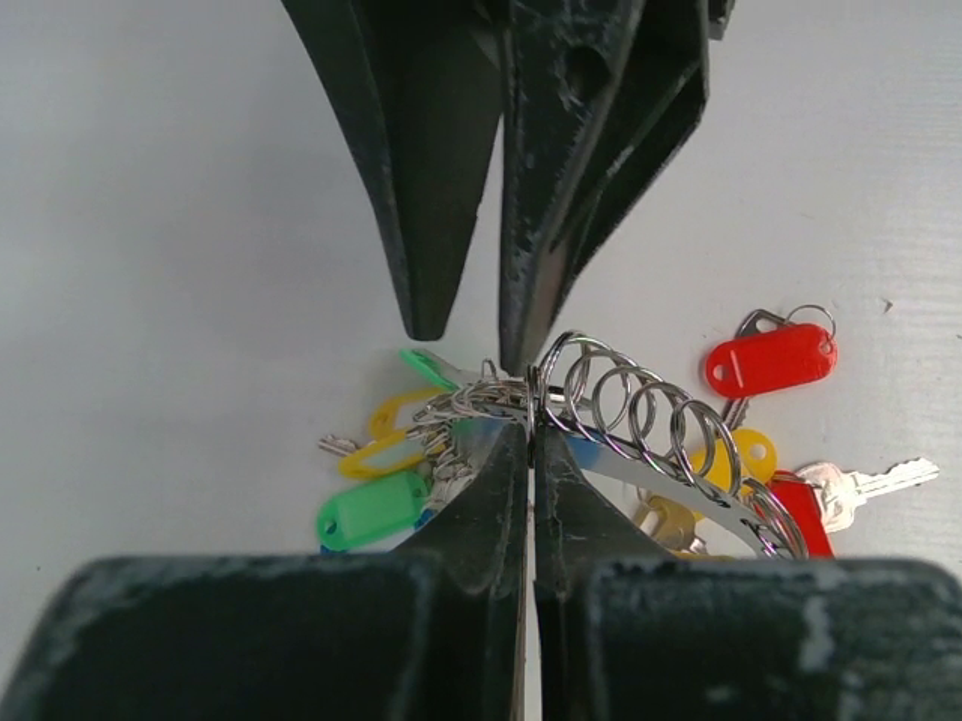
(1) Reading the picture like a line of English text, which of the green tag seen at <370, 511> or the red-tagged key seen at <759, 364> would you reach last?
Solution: The red-tagged key.
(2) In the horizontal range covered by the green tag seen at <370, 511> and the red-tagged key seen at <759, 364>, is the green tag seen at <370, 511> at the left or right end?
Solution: Left.
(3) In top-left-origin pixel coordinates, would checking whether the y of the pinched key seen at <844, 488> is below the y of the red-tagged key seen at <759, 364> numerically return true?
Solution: No.
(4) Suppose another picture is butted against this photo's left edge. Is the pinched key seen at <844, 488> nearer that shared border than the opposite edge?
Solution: No.
